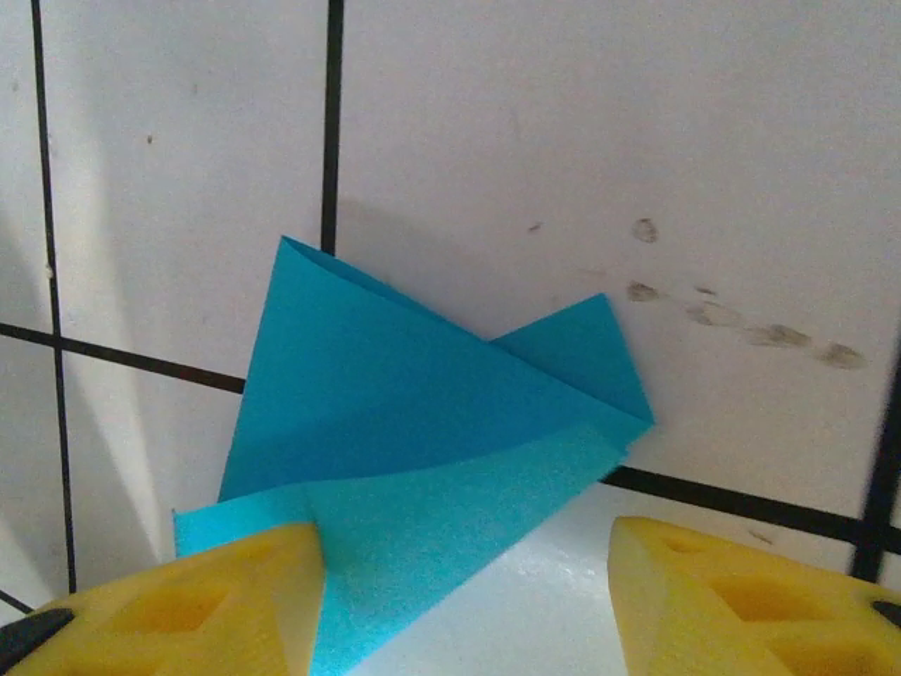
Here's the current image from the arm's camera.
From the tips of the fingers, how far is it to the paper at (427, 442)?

~19 mm

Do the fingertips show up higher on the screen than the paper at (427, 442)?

no

